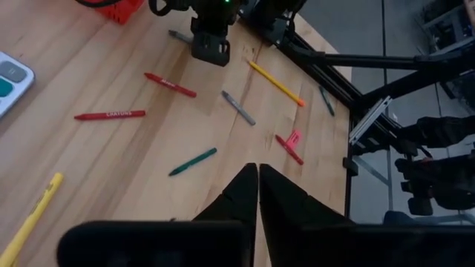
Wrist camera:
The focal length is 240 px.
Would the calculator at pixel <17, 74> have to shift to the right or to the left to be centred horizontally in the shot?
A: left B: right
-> B: right
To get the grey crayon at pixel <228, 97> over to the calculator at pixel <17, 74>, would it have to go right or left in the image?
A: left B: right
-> A: left
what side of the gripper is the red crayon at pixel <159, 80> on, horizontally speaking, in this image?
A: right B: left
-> B: left
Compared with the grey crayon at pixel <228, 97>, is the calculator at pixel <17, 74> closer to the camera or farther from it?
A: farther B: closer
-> B: closer
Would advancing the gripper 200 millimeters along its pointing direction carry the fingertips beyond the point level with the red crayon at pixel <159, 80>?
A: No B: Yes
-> A: No
